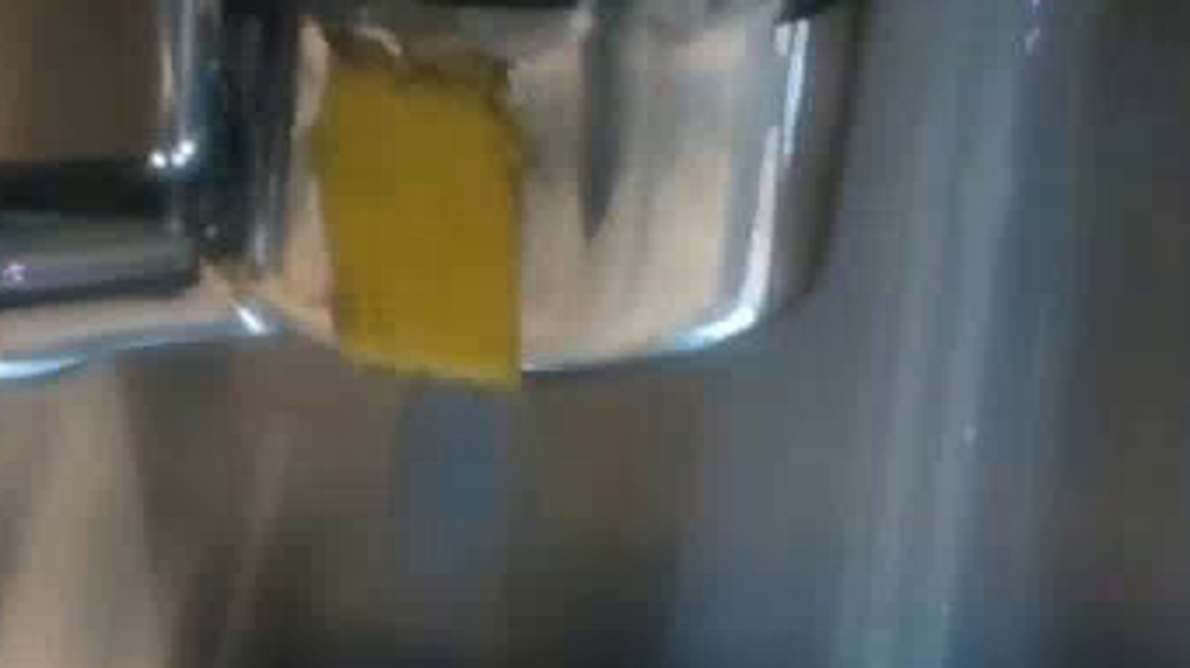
If the yellow strip at x=411, y=218 were shoved to the right across the picture, would it head toward the middle or the edge? Answer: the middle
If I pad the canvas so the yellow strip at x=411, y=218 ends up centred, which side needs the extra padding, right or left? Answer: left
